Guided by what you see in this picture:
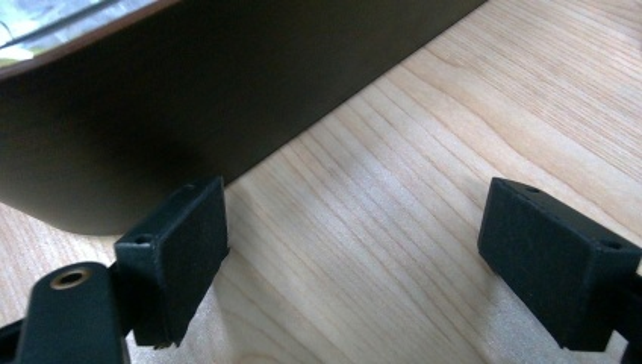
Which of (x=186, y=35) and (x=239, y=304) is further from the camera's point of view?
(x=239, y=304)

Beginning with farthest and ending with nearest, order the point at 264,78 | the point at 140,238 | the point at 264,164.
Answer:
the point at 264,164 > the point at 264,78 > the point at 140,238

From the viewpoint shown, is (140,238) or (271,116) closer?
(140,238)

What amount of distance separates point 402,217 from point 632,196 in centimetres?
7.8

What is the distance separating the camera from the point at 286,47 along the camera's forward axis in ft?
0.274

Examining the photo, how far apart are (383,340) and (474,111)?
90mm

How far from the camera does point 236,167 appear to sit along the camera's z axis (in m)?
0.106

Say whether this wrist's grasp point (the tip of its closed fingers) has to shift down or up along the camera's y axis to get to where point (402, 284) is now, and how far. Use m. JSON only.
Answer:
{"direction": "down", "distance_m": 0.022}

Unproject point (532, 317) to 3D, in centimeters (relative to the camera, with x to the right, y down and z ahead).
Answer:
(6.0, 3.8, 9.2)

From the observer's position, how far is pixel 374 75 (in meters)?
0.128

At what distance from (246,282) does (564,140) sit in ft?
0.401

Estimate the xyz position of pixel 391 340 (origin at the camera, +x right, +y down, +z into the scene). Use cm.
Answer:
(2.0, 4.3, 9.0)

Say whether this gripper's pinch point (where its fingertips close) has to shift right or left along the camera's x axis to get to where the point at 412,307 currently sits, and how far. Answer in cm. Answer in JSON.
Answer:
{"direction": "right", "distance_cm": 1.8}

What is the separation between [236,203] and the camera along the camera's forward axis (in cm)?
10.9

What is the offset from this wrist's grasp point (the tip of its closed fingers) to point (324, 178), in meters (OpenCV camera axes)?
(-0.007, -0.010, 0.001)

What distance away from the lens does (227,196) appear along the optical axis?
11.0cm

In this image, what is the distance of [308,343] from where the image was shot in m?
0.090

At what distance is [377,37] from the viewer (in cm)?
11.1

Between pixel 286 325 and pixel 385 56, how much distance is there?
0.326 feet

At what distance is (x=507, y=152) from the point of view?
11.7 cm

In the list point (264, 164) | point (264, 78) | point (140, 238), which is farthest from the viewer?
point (264, 164)

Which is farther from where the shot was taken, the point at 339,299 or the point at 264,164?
the point at 264,164

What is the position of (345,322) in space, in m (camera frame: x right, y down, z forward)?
(0.007, 0.039, 0.092)

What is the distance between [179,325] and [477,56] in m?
0.147

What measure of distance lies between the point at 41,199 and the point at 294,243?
64mm

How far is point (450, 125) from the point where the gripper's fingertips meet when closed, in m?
0.051

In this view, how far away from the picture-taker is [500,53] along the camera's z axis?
14.1 centimetres
